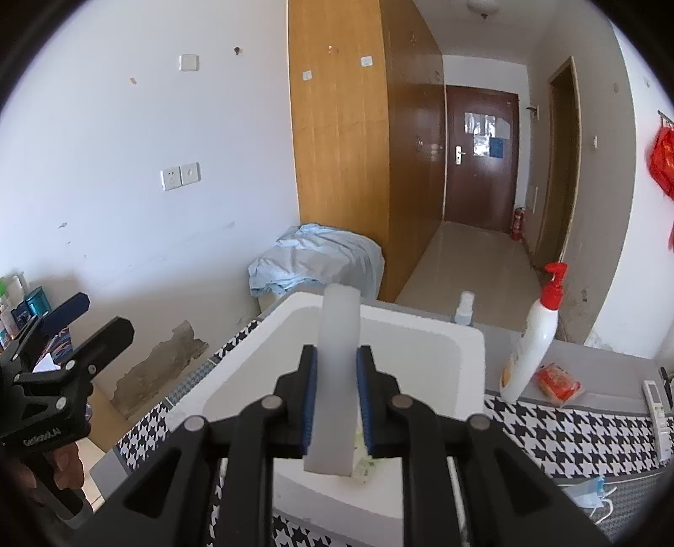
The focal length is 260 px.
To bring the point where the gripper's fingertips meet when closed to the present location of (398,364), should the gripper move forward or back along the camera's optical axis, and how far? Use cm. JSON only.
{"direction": "forward", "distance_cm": 8.5}

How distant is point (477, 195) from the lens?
303.9cm

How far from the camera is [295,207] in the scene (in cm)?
153.2

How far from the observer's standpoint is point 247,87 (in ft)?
3.074

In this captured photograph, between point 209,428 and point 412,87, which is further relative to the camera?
point 412,87

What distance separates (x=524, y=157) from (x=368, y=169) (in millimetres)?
2822

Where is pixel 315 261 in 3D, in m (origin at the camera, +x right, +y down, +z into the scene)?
(-0.105, -0.117, 1.226)

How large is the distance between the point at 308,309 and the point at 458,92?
12.450ft

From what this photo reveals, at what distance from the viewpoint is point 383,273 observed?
1495 millimetres

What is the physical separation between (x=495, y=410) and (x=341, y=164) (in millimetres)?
1327

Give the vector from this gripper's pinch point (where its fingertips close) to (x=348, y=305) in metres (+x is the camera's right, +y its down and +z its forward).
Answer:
(0.005, -0.026, 0.016)

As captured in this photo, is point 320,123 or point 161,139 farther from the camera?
point 320,123

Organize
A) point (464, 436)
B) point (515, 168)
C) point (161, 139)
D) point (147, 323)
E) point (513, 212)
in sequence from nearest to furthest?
point (464, 436) < point (161, 139) < point (147, 323) < point (515, 168) < point (513, 212)

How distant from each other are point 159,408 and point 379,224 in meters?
1.291

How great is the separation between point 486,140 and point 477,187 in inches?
27.65

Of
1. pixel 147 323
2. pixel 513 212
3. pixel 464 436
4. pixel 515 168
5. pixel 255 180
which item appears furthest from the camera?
pixel 513 212

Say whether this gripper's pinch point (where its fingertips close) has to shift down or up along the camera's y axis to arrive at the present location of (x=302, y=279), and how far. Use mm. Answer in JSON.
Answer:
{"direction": "up", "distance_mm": 67}

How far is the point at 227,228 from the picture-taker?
1130 mm

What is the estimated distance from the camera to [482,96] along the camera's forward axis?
2303mm

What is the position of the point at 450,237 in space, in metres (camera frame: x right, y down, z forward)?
(1.366, -0.599, 2.888)

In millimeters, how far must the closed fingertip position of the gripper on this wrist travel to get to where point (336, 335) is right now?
12

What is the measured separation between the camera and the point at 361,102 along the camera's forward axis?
105.7 centimetres

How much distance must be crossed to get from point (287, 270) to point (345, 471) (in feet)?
3.703

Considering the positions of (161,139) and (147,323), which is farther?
(147,323)

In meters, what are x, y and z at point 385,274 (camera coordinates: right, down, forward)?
(0.280, -0.072, 1.497)

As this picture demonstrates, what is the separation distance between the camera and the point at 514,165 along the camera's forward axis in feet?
8.388

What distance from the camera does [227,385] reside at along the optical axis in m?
0.156
